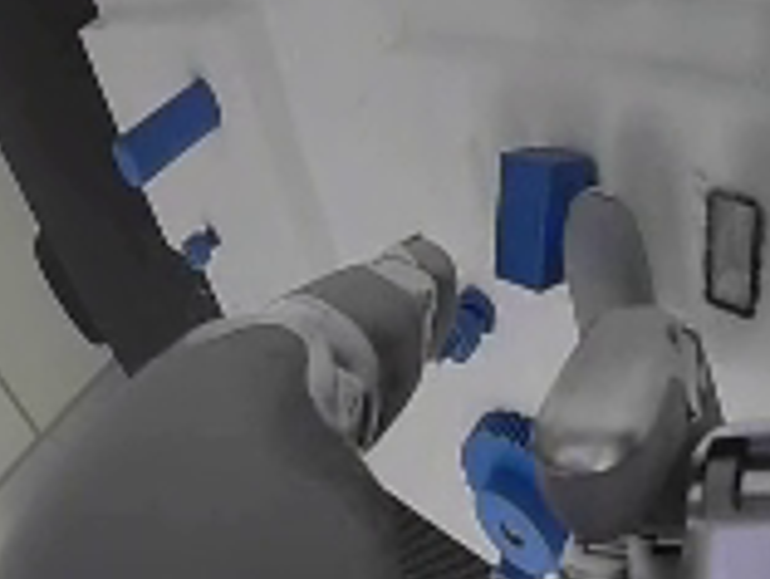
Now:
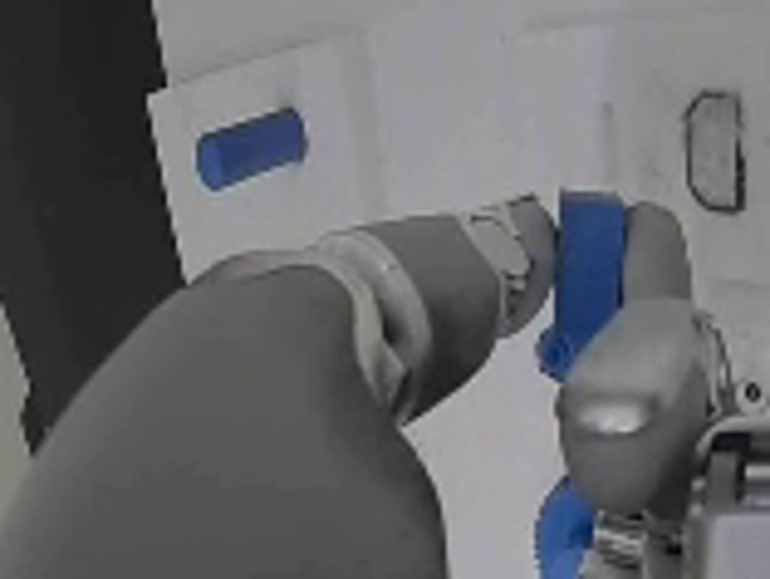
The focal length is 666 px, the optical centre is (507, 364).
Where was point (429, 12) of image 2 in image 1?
[309, 3]
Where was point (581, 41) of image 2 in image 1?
[445, 71]
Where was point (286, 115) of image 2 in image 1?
[199, 88]
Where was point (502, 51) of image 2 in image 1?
[379, 56]
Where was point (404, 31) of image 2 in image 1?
[291, 16]
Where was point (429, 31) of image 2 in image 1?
[312, 22]
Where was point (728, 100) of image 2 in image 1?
[587, 161]
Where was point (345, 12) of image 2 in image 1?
out of view
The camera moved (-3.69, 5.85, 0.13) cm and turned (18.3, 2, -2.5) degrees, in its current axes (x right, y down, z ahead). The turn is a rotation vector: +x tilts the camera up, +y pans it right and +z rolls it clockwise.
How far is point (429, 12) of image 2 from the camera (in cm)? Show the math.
Same point in image 1: (309, 3)
Lens distortion: too large to triangulate
Depth by eye: about 18.9 cm
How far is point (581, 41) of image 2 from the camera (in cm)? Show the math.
Same point in image 1: (445, 71)
Lens distortion: too large to triangulate
Depth by eye: about 15.8 cm
